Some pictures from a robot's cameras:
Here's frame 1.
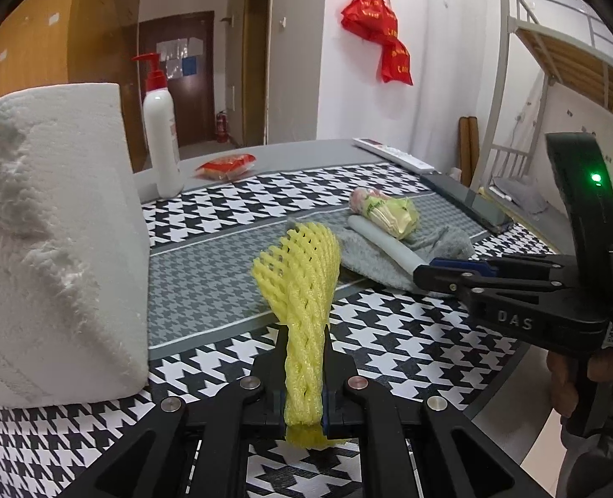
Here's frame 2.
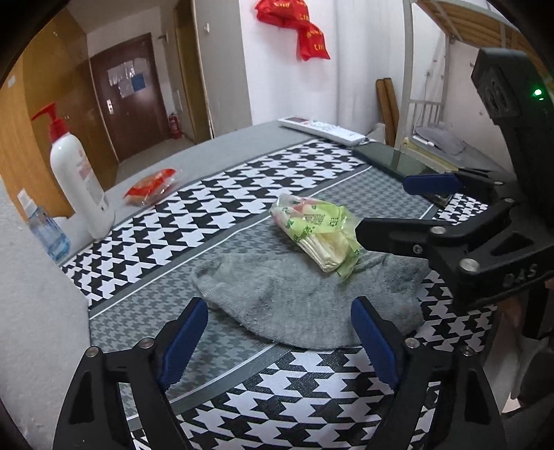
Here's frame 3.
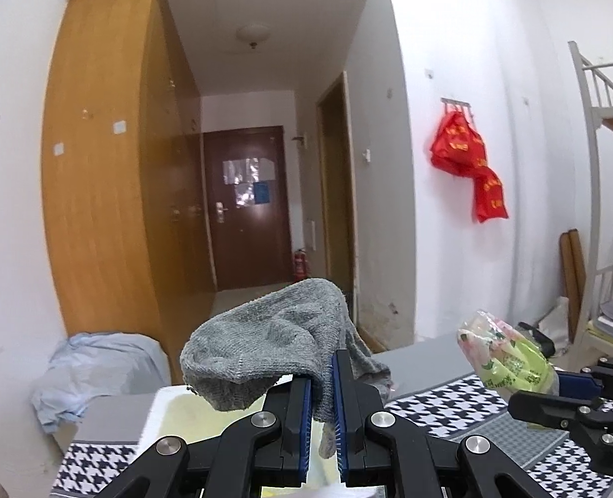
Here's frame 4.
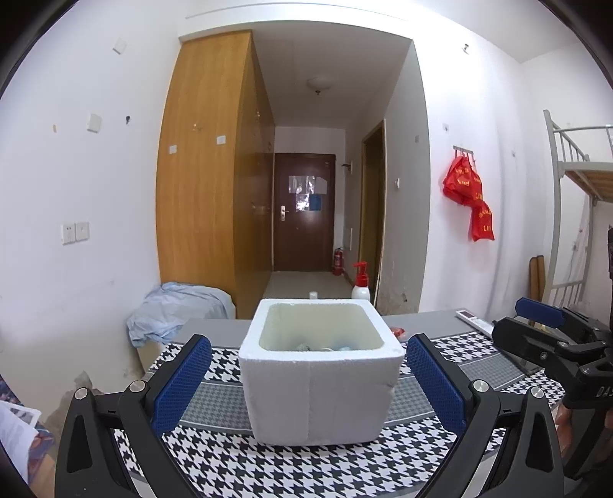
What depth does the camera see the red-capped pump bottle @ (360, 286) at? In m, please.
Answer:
About 0.501m
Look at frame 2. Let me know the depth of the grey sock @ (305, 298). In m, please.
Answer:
About 0.142m
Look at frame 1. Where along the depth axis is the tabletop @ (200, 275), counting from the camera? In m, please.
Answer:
About 0.196m
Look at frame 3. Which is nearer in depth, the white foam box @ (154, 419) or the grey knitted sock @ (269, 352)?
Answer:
The grey knitted sock
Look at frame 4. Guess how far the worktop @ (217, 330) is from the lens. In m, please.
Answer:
About 0.586m
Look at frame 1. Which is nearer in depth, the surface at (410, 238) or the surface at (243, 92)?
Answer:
The surface at (410, 238)
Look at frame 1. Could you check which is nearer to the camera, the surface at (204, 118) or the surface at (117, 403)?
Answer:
The surface at (117, 403)
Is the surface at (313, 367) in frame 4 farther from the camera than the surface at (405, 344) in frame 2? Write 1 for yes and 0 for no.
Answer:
1
